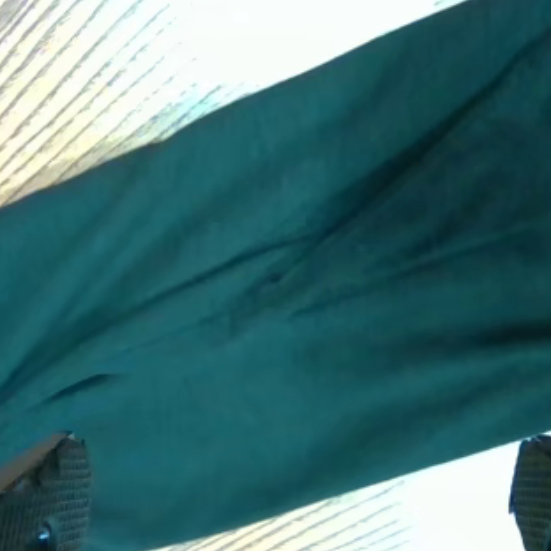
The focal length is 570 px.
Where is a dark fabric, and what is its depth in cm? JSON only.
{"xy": [437, 256], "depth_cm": 26.2}
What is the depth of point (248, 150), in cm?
26.5
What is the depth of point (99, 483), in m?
0.35
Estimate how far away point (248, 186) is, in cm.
27.0
